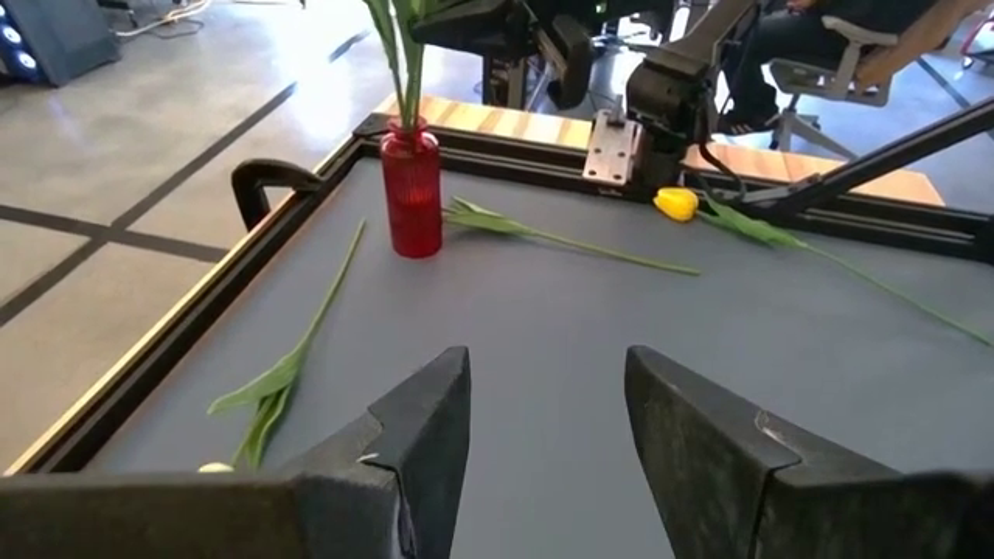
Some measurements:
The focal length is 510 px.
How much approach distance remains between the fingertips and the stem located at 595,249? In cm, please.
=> I'd say 40.5 centimetres.
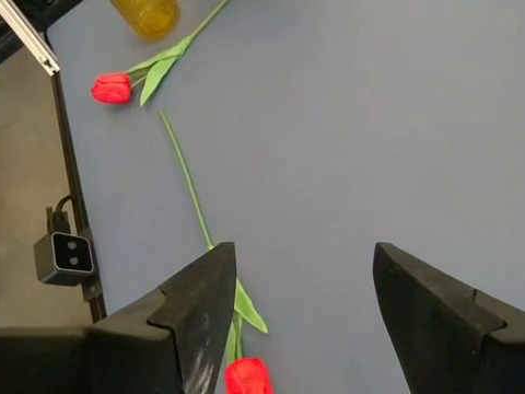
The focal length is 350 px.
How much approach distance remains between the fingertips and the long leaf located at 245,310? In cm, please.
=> I'd say 15.3 centimetres.
